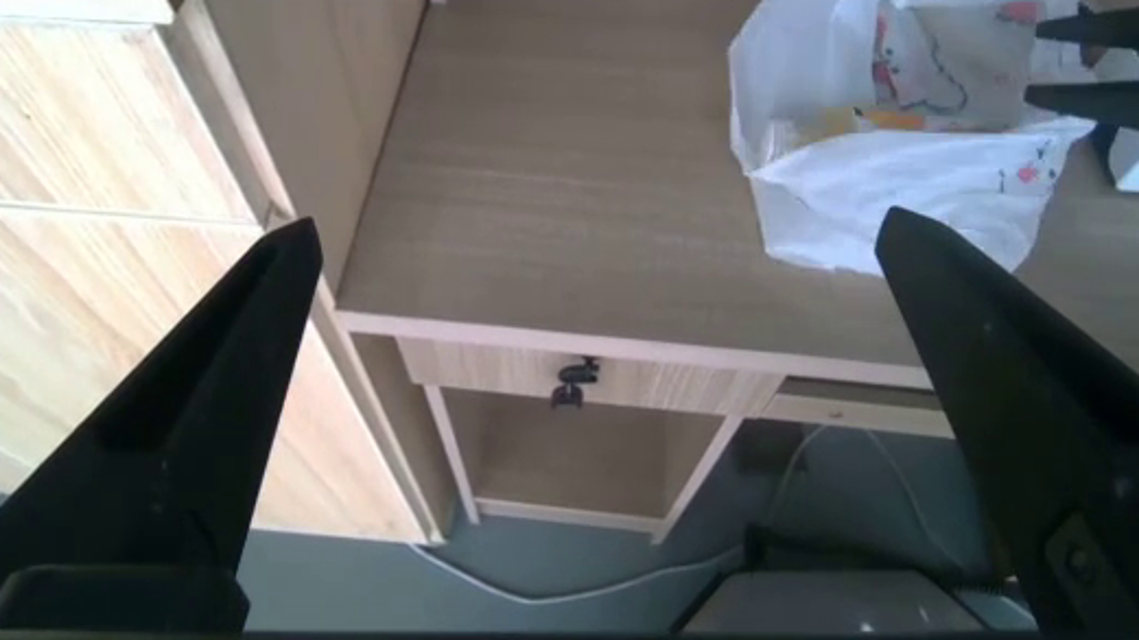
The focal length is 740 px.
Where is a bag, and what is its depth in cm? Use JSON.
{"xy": [886, 51], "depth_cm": 59.9}
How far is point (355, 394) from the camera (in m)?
0.570
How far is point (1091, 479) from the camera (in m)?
0.079
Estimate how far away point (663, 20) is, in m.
0.642
